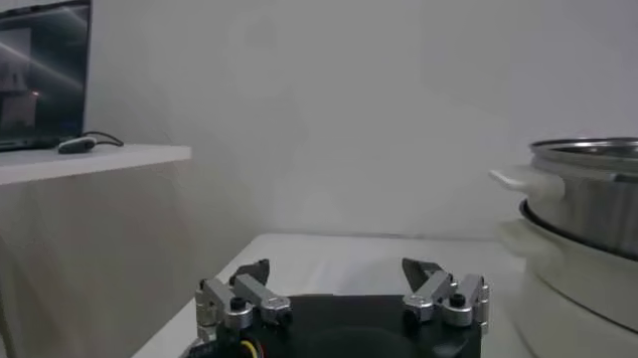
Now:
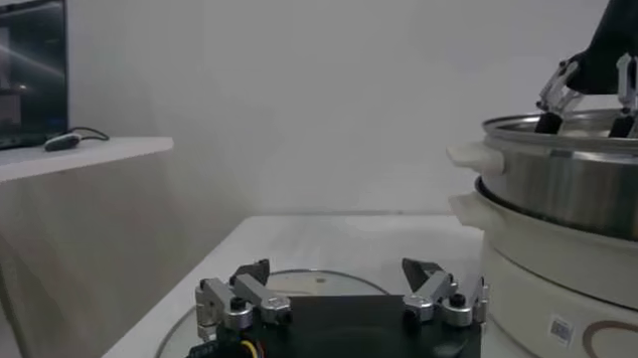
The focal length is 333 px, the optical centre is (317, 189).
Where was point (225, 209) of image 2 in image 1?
[236, 224]
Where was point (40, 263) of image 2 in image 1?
[40, 271]
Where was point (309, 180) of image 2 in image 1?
[326, 198]
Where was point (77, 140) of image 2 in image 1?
[93, 144]
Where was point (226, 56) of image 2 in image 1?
[248, 67]
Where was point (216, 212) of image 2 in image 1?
[227, 226]
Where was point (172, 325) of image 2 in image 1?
[181, 350]
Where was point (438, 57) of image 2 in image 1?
[466, 77]
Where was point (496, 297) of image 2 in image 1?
[547, 338]
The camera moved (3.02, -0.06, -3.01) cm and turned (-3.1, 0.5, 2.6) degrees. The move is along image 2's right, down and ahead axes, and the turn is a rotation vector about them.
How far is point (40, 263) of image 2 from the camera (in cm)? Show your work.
Same point in image 1: (40, 271)
Lens distortion: small
With the camera's turn undone = (40, 271) rotated by (3.1, -0.5, -2.6) degrees = (42, 265)
Disparity in x = 42 − 40 = 2 px, too small to triangulate
Estimated depth ≈ 98.7 cm
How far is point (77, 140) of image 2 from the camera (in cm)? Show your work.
Same point in image 1: (93, 144)
Lens distortion: small
With the camera's turn undone = (93, 144) rotated by (3.1, -0.5, -2.6) degrees = (85, 136)
Disparity in x = 85 − 77 = 8 px, too small to triangulate
Estimated depth ≈ 47.5 cm
